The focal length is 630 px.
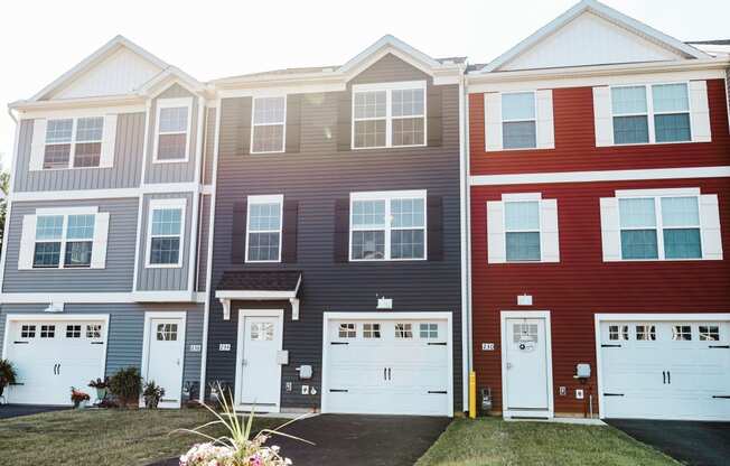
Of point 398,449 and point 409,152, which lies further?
point 409,152

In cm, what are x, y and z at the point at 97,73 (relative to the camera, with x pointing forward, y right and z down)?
(1794, -762, -455)

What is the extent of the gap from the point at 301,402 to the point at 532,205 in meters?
7.13

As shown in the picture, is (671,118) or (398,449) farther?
(671,118)

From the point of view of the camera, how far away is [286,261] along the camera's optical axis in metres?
15.4

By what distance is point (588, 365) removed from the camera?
1389 centimetres

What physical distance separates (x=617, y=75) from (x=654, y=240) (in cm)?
399

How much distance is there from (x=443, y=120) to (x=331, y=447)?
27.4 feet

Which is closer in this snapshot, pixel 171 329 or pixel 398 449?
pixel 398 449

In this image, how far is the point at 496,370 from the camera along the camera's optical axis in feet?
46.7

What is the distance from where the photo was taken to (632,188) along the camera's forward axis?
47.4 ft

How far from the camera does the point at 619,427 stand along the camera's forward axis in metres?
12.4

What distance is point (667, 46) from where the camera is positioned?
587 inches

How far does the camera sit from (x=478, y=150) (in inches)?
600

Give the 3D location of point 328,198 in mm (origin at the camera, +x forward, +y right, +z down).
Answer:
(15508, -897, -842)

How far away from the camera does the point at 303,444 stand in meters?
10.5

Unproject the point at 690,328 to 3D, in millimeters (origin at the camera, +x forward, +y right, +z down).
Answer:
(13891, 7185, 2115)

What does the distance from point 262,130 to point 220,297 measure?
4.42m

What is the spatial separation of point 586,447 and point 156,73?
1435 centimetres

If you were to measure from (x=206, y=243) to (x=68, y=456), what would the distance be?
7.37 m

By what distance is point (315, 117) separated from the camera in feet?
52.4
